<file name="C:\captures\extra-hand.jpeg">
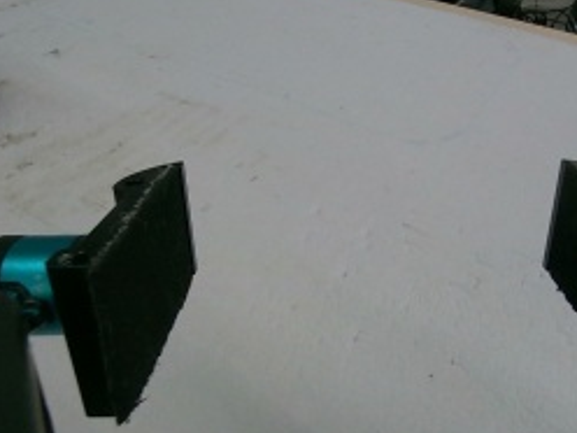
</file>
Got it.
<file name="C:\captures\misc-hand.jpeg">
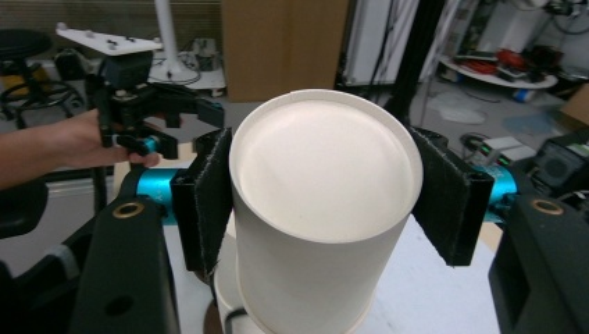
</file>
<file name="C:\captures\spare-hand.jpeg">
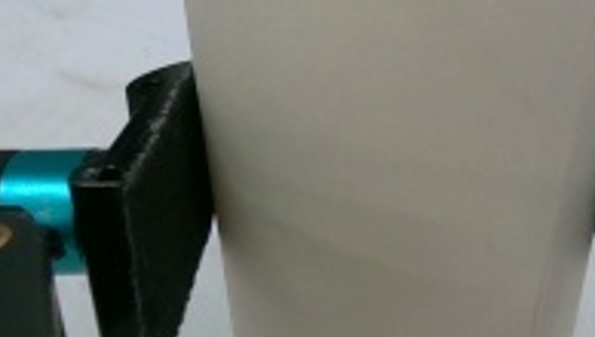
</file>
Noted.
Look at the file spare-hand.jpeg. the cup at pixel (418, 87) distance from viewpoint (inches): 3
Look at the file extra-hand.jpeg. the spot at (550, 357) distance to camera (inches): 7
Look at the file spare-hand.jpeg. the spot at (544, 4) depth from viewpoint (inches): 3
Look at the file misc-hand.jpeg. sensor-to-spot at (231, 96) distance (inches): 76
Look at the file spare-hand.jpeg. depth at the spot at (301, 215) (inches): 3
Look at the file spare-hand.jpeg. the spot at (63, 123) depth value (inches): 10
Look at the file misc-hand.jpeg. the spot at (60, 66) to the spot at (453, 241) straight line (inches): 106
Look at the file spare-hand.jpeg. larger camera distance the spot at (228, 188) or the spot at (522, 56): spot at (228, 188)
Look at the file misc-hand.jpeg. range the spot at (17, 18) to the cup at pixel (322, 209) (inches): 118
